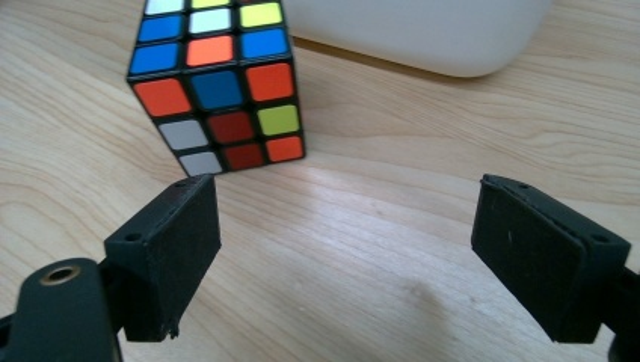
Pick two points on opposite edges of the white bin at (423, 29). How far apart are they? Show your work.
Actual size ~ 11.4 cm
Edges: (308, 39), (529, 39)
Size in the image = 529 - 308 = 221 px
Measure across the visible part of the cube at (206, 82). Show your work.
Actual size ~ 5.5 cm
Edges: (133, 93), (295, 71)
Size in the image = sqrt((295 - 133)**2 + (93 - 71)**2) = 163 px
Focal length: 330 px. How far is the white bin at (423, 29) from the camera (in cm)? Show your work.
Depth = focal length * actual size / size in the image = 330 * 11.4 / 221 = 17.0 cm
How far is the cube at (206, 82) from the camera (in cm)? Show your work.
Depth = focal length * actual size / size in the image = 330 * 5.5 / 163 = 11.1 cm
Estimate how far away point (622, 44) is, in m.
0.194
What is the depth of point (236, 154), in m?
0.142
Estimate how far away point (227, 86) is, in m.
0.113
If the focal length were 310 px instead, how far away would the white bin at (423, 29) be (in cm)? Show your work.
Depth = focal length * actual size / size in the image = 310 * 11.4 / 221 = 16.0 cm
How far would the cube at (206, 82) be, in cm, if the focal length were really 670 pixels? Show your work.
Depth = focal length * actual size / size in the image = 670 * 5.5 / 163 = 22.6 cm
